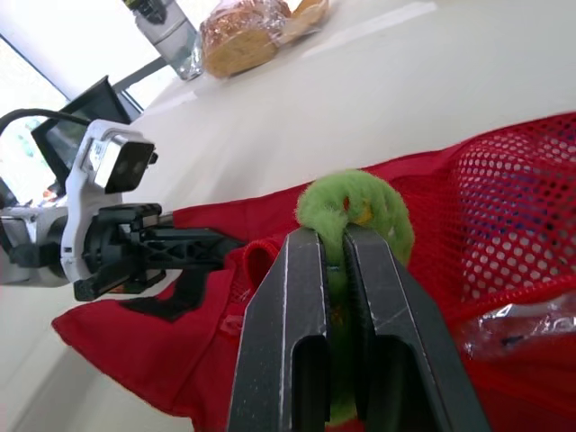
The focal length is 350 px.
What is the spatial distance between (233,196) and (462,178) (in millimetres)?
175

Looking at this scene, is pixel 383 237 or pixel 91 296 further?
pixel 91 296

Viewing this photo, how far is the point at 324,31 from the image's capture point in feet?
1.388

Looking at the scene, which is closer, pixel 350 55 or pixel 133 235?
pixel 133 235

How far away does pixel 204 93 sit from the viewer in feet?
1.710

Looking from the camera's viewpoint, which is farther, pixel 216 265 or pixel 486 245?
pixel 216 265

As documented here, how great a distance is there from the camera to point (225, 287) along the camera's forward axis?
19.5 centimetres

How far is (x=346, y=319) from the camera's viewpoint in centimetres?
7.4

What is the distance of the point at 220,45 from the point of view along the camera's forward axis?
0.473 meters

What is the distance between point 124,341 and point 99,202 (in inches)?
5.24

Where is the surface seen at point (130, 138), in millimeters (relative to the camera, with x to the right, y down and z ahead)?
(-112, -55, 244)

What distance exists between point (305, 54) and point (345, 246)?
0.380m

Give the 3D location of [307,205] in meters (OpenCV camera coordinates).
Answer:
(0.005, -0.003, 0.094)

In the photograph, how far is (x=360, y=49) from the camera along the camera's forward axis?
341 mm

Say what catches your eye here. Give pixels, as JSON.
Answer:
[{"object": "clear packet", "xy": [522, 325]}]

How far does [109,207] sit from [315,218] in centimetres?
21.0

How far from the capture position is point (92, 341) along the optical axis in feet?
0.488

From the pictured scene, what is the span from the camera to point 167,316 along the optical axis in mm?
176
